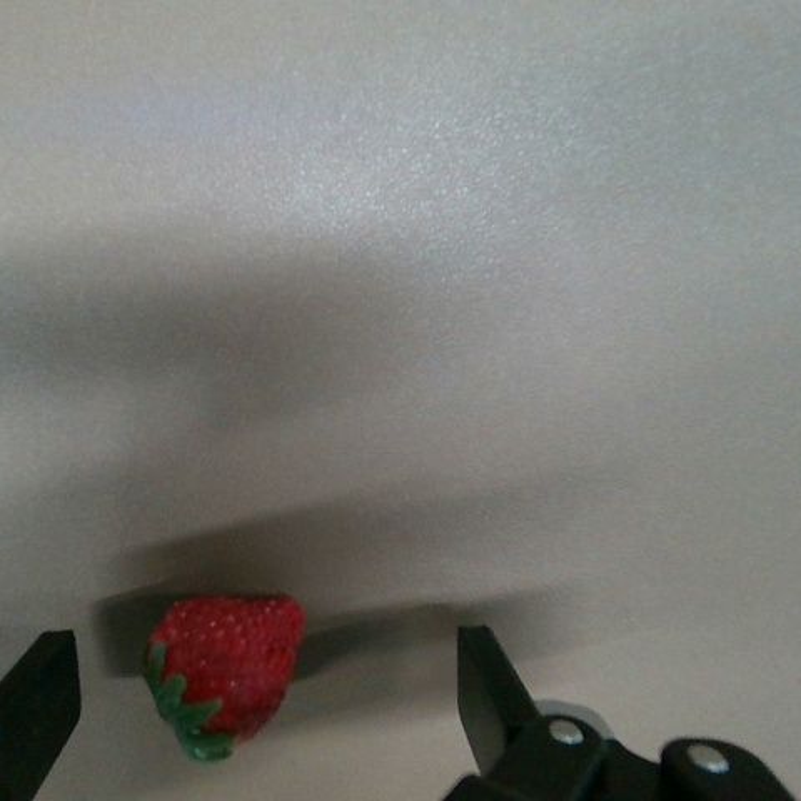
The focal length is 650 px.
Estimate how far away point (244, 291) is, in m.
0.137
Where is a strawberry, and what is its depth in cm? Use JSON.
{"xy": [219, 659], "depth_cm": 13.3}
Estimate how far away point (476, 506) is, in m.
0.149
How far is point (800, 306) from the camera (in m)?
0.142
